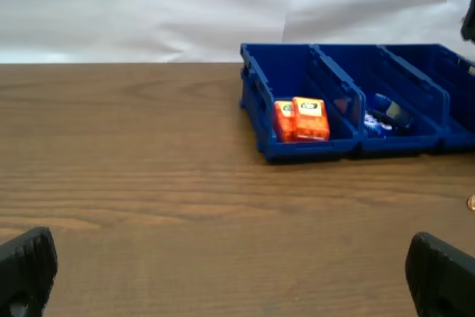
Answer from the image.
Prompt: To fix the centring error on the orange candy at pixel x=310, y=108, should the camera be rotated right or left?
A. left
B. right
Response: B

Prompt: If this photo were cut into a left photo and a right photo, which one, left or right, would the orange candy at pixel x=310, y=108 mostly fit into?
A. right
B. left
Response: A

